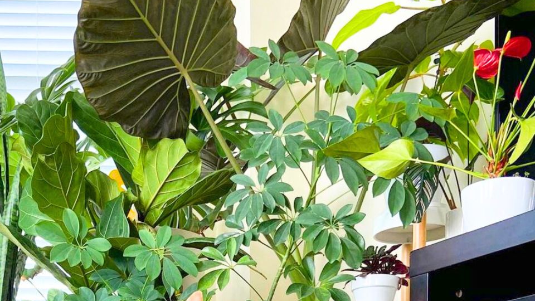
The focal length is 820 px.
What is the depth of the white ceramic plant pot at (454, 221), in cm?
211.9
